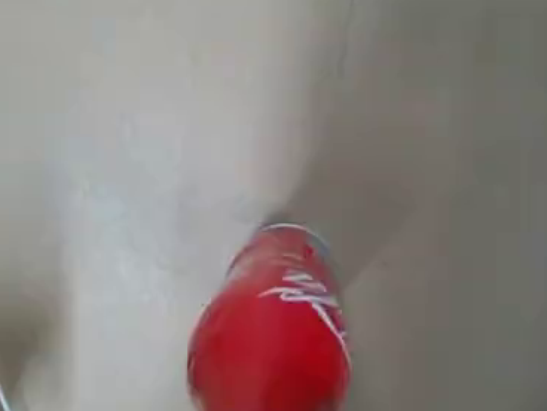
Q1. Who's closer to the camera, the point at (290, 320) or the point at (115, 313)?
A. the point at (115, 313)
B. the point at (290, 320)
A1. B

Q2. In terms of distance from the camera, does the point at (262, 358) exceed the point at (51, 349)?
A. No
B. Yes
A2. A

Q3. How far is the point at (57, 256) from me, looking through this camera?
A. 0.505 meters
B. 0.173 meters
C. 0.295 meters
D. 0.864 meters
A3. C

Q4. i need the depth for the point at (540, 204)
A. 0.819 meters
B. 0.273 meters
C. 0.157 meters
D. 0.473 meters
A4. B

Q5. Estimate the distance between the camera and the point at (207, 96).
A. 0.547 meters
B. 0.277 meters
C. 2.126 meters
D. 1.078 meters
A5. B

